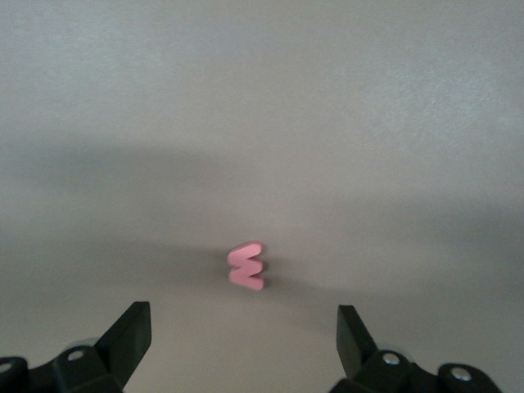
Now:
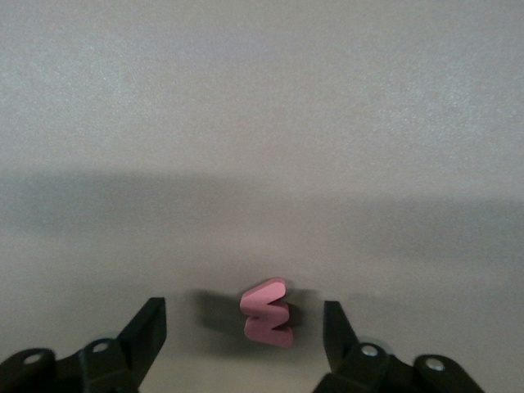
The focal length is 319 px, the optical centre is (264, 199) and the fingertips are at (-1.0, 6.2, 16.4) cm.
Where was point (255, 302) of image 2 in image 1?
[238, 256]
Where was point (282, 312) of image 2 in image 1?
[257, 265]
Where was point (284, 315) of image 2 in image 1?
[259, 267]
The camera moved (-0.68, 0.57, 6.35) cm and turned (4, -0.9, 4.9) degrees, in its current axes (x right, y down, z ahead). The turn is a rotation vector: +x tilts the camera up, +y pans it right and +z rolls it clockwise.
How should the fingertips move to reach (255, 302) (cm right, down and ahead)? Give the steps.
Match in image 1: (238, 256)
Lens distortion: small
Corrected for the turn = (238, 256) rotated by (-4, 0.9, -4.9) degrees = (249, 281)
Disparity in y = 281 - 302 = -21 px
Pixels from centre = 281 - 199 = 82 px
Depth = (focal length * move down - pixels from centre * move ahead) / disparity = (319 * 0.57 - 82 * 6.35) / (-21) = (181.83 - 520.7) / (-21) = -338.87 / (-21) = 16.1 cm
Right of the camera = (x - centre x) * depth / focal length = (255 - 264) * 16.1 / 319 = -0.5 cm
Down from the camera = (y - centre y) * depth / focal length = (302 - 199) * 16.1 / 319 = 5.2 cm
Offset = (right, down, depth) - fingertips = (-0.5, 5.2, 16.1) - (-1.0, 6.2, 16.4) = (0.5, -1.0, -0.3) cm
If I closed now, would that point be between the fingertips? maybe
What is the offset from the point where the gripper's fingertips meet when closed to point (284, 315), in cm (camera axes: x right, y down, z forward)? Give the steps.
Match in image 1: (259, 267)
Lens distortion: small
Corrected for the turn = (259, 267) rotated by (-4, 0.9, -4.9) degrees = (271, 291)
Disparity in y = 291 - 315 = -24 px
Pixels from centre = 291 - 199 = 92 px
Depth = (focal length * move down - pixels from centre * move ahead) / disparity = (319 * 0.57 - 92 * 6.35) / (-24) = (181.83 - 584.2) / (-24) = -402.37 / (-24) = 16.8 cm
Right of the camera = (x - centre x) * depth / focal length = (284 - 264) * 16.8 / 319 = 1.1 cm
Down from the camera = (y - centre y) * depth / focal length = (315 - 199) * 16.8 / 319 = 6.1 cm
Offset = (right, down, depth) - fingertips = (1.1, 6.1, 16.8) - (-1.0, 6.2, 16.4) = (2.1, -0.1, 0.4) cm
If I closed now, would that point be between the fingertips? maybe
